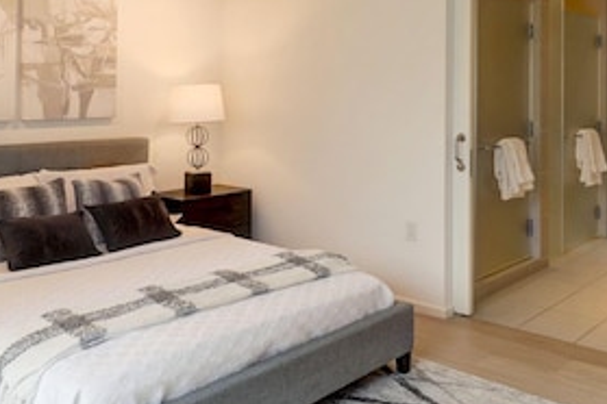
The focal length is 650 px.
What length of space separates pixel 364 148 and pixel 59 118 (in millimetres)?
1917

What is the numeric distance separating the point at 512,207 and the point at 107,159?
9.56ft

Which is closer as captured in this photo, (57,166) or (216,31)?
(57,166)

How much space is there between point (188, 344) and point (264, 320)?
33cm

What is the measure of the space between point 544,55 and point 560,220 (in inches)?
55.8

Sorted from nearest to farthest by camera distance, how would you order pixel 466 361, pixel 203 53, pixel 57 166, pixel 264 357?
pixel 264 357, pixel 466 361, pixel 57 166, pixel 203 53

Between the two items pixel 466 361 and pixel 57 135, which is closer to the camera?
pixel 466 361

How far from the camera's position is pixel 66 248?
311 centimetres

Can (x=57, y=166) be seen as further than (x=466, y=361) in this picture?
Yes

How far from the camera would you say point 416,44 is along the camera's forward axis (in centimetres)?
377

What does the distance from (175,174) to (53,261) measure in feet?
5.91

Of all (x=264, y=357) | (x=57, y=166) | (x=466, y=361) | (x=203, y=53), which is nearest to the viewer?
(x=264, y=357)

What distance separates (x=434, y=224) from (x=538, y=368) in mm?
986

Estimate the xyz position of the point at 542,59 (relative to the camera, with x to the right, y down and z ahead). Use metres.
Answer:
(1.88, -1.13, 4.96)

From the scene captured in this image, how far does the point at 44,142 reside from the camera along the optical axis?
3.97 meters

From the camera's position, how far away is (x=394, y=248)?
4092 mm

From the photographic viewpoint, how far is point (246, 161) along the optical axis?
4876mm

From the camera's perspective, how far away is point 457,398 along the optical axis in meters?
2.89

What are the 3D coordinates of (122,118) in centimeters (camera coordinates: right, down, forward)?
(-122, -58, 438)

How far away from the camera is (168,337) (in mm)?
2235

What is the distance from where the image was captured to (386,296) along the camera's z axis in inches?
118

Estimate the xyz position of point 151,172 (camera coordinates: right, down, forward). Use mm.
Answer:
(-942, -198, 4060)

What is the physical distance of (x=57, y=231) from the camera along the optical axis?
313 cm
